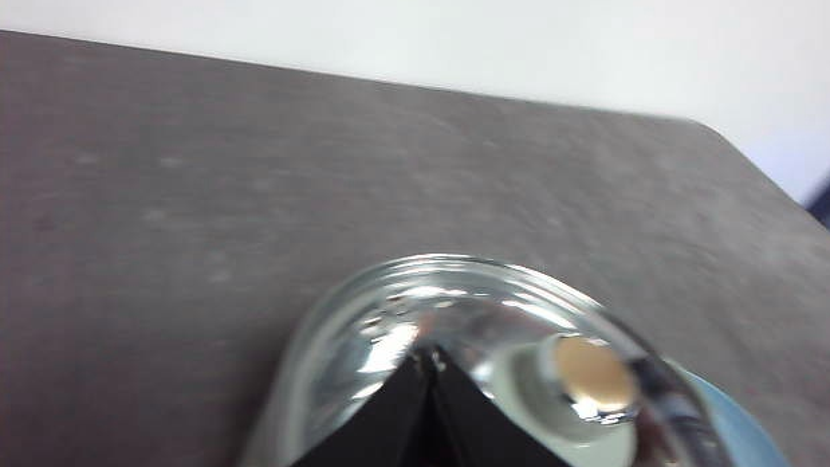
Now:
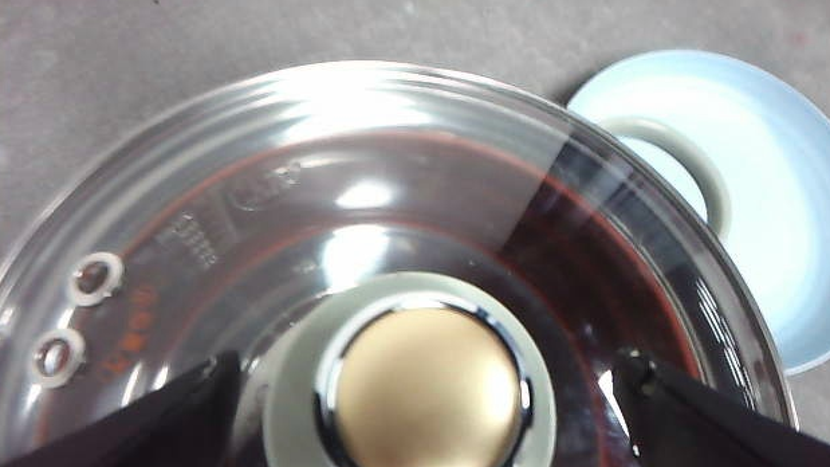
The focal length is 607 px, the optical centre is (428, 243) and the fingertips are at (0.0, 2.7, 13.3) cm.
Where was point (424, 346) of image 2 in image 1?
[590, 352]
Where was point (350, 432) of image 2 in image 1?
[563, 376]
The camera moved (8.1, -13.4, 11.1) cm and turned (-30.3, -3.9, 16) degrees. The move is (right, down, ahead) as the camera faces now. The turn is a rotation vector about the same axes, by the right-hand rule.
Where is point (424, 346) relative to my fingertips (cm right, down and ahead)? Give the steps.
In image 1: (590, 352)
Lens distortion: small
Without the rotation = (590, 352) rotated by (30.3, 3.9, -16) degrees = (627, -39)
Shift in y = -39 - 346 = -385 px
Pixels from centre = -39 - 243 = -282 px
Depth = (focal length × move down - pixels from centre × move ahead) / shift = (607 × (-13.4) - (-282) × 11.1) / (-385) = (-8133.8 - (-3130.2)) / (-385) = -5003.6 / (-385) = 13.0 cm
Right of the camera = (x - centre x) × depth / focal length = (424 - 428) × 13.0 / 607 = -0.1 cm
Down from the camera = (y - centre y) × depth / focal length = (346 - 243) × 13.0 / 607 = 2.2 cm
From the fingertips = (right, down, depth) - fingertips = (-0.1, 2.2, 13.0) - (0.0, 2.7, 13.3) = (-0.1, -0.5, -0.3) cm
Between the fingers? yes
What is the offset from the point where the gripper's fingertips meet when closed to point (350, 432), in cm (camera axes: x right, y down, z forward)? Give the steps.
In image 1: (563, 376)
Lens distortion: small
Without the rotation = (563, 376) rotated by (30.3, 3.9, -16) degrees = (601, -3)
Shift in y = -3 - 432 = -435 px
Pixels from centre = -3 - 243 = -246 px
Depth = (focal length × move down - pixels from centre × move ahead) / shift = (607 × (-13.4) - (-246) × 11.1) / (-435) = (-8133.8 - (-2730.6)) / (-435) = -5403.2 / (-435) = 12.4 cm
Right of the camera = (x - centre x) × depth / focal length = (350 - 428) × 12.4 / 607 = -1.6 cm
Down from the camera = (y - centre y) × depth / focal length = (432 - 243) × 12.4 / 607 = 3.9 cm
From the fingertips = (right, down, depth) - fingertips = (-1.6, 3.9, 12.4) - (0.0, 2.7, 13.3) = (-1.6, 1.2, -0.9) cm
Between the fingers? yes
